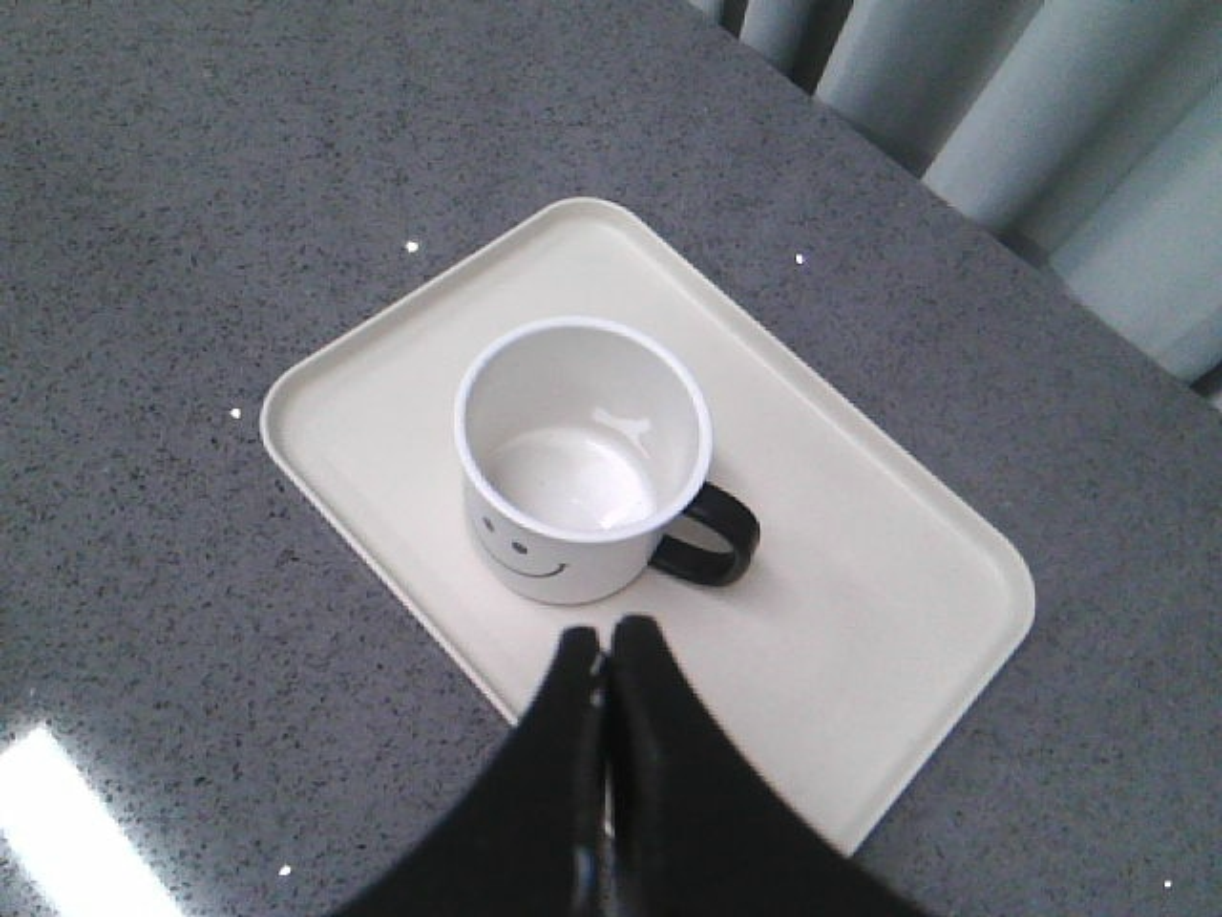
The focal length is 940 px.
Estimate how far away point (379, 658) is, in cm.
37.6
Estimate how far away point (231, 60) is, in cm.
51.3
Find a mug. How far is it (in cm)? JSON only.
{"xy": [583, 428], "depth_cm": 43.0}
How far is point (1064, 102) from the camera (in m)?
0.471
